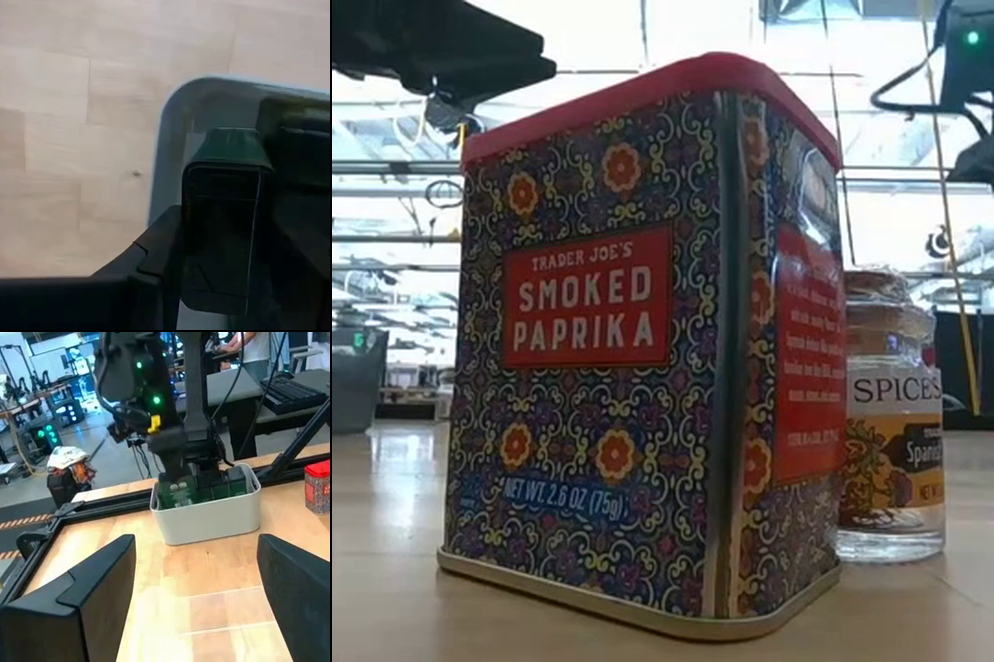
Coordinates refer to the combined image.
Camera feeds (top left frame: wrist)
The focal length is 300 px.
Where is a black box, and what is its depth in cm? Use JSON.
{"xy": [221, 206], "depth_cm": 9.4}
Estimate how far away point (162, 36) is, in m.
0.206
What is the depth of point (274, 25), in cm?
19.8
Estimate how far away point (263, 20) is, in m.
0.197
